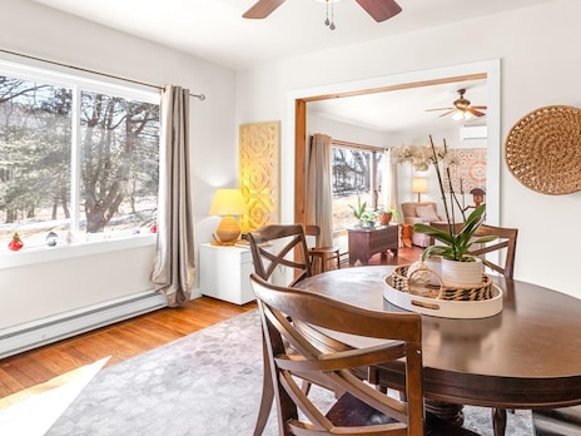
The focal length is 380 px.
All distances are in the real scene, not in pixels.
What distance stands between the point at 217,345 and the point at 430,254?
1.99 m

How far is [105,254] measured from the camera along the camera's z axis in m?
3.30

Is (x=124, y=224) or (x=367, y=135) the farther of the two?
(x=367, y=135)

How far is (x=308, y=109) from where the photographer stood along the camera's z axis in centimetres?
559

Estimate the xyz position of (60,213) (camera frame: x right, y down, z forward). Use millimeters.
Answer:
(-1840, -37, 3096)

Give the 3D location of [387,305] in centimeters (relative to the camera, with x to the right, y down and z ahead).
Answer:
(36, 32, 138)

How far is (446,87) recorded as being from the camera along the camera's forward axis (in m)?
5.08

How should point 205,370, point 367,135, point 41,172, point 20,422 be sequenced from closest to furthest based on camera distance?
1. point 20,422
2. point 205,370
3. point 41,172
4. point 367,135

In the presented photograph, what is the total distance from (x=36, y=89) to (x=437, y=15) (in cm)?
309

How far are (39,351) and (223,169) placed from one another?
2.35 m

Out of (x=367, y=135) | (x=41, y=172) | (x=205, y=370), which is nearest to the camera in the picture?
(x=205, y=370)

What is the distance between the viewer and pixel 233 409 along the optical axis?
2.05 meters

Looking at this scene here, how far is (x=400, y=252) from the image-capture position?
7.32 m

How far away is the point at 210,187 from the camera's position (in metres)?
4.15

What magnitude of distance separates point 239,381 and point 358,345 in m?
1.54

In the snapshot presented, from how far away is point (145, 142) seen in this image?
3.67m

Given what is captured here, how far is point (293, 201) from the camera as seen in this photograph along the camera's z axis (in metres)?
3.89

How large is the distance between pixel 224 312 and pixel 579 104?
10.6 ft

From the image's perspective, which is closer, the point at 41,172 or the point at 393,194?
the point at 41,172

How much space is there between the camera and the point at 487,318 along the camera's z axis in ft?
4.09

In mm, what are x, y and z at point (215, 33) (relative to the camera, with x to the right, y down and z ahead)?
(-638, -1593, 3257)

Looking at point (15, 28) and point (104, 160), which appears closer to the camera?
point (15, 28)

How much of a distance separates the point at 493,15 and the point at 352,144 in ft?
13.6
